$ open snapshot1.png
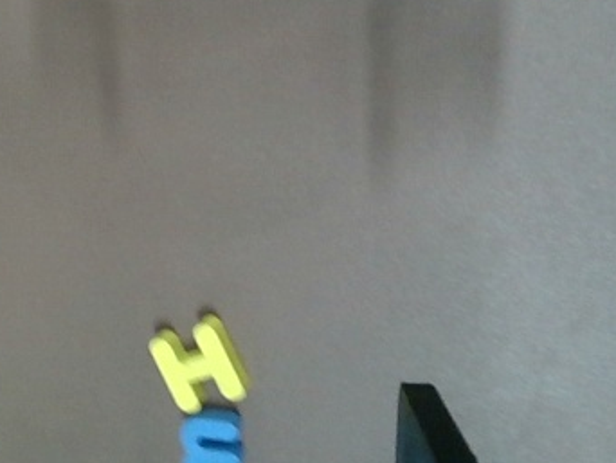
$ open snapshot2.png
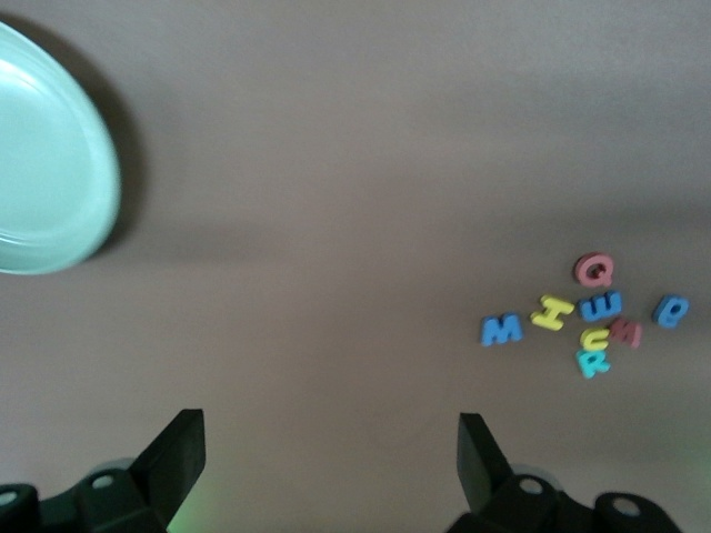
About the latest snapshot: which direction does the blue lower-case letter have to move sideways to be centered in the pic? left
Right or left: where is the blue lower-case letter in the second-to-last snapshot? left
